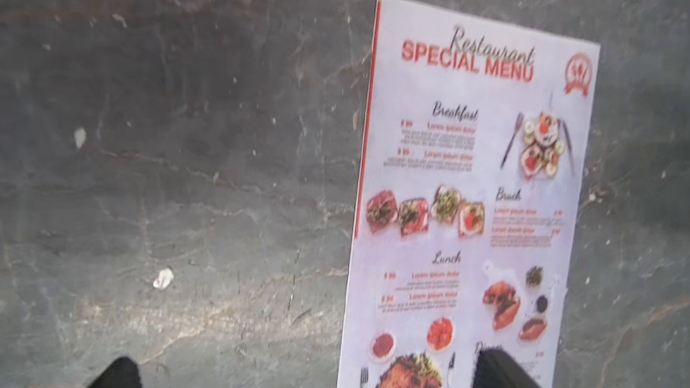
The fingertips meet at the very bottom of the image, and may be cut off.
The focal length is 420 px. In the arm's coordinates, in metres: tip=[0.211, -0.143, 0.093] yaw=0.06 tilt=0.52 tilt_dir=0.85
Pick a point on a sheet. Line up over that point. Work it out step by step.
Sheet: pixel (466, 220)
Where the gripper would land: (225, 249)
Offset right in the picture ~ 0.123 m
Offset up in the picture ~ -0.001 m
Picture right, in the arm's axes = (cos(yaw), sin(yaw)) = (cos(0.06), sin(0.06)) = (0.998, 0.060)
Picture up, in the arm's axes = (-sin(yaw), cos(yaw)) = (-0.060, 0.998)
Move = offset right * picture right + offset up * picture up = 0.123 * (0.998, 0.060) + (-0.001) * (-0.060, 0.998) = (0.123, 0.006) m
Target = tip + move = (0.211, -0.143) + (0.123, 0.006) = (0.334, -0.137) m
Distance to move = sqrt(0.123**2 + 0.006**2) = 0.123 m
Lined up already (within 0.02 m)? 0.123 >= 0.02, so no
